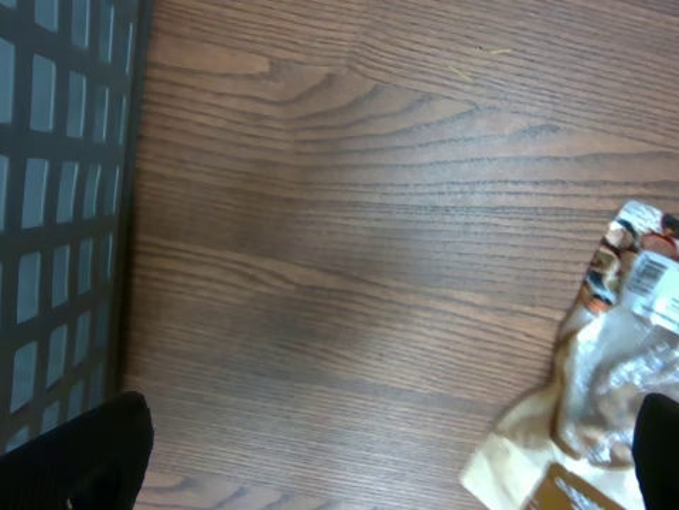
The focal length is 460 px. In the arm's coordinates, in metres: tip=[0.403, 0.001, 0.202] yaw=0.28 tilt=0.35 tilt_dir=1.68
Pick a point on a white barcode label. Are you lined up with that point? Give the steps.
White barcode label: at (672, 295)
Going straight down, the gripper lands at: (366, 272)
Error right in the picture ≈ 0.210 m
Error up in the picture ≈ -0.016 m
Picture right, in the arm's axes = (cos(yaw), sin(yaw)) = (cos(0.28), sin(0.28)) = (0.961, 0.276)
Picture up, in the arm's axes = (-sin(yaw), cos(yaw)) = (-0.276, 0.961)
Move = error right × picture right + error up × picture up = 0.210 × (0.961, 0.276) + (-0.016) × (-0.276, 0.961) = (0.206, 0.043) m
New position = tip + move = (0.403, 0.001) + (0.206, 0.043) = (0.609, 0.044) m
Length of the move = √(0.206² + 0.043²) = 0.210 m
Lined up (within 0.02 m)? 0.210 ≥ 0.02, so no
